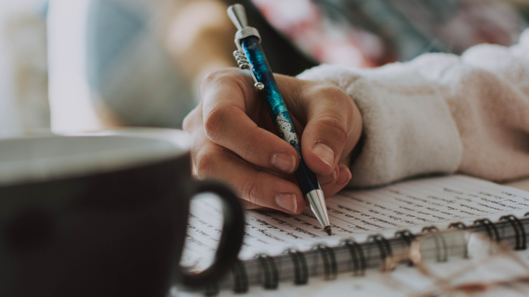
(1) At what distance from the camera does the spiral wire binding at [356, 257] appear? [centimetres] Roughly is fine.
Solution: I'd say 22 cm.
